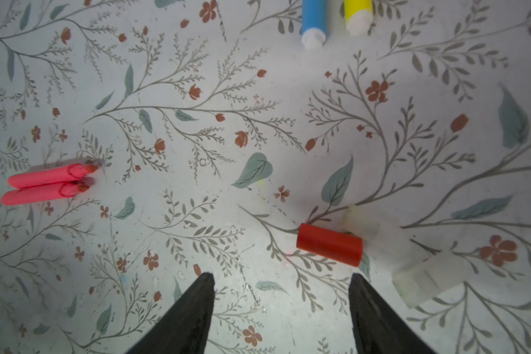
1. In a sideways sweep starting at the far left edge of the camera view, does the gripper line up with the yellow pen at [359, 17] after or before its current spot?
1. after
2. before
1
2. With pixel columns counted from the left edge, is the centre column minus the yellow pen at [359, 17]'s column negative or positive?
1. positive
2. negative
2
